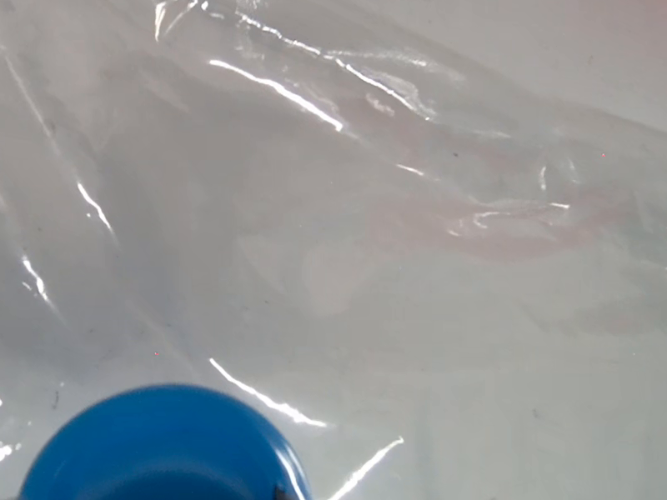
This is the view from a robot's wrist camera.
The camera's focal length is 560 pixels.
which of the spot at pixel (286, 477) and the spot at pixel (152, 12) does the camera see from farther away
Answer: the spot at pixel (152, 12)
Can you tell how far the spot at pixel (224, 175) is from the camera?
Answer: 16.4 centimetres
Could you estimate how far the spot at pixel (473, 122) is from the camera?
Answer: 19.7 centimetres
How far from the camera would you say the spot at pixel (310, 51) is?
Answer: 17.6 centimetres
Checking: how far is the spot at pixel (641, 237) from my camera right now?
Answer: 21.8 centimetres
From where this photo was taken, how far away is the spot at pixel (511, 307)?
Answer: 19.8 centimetres
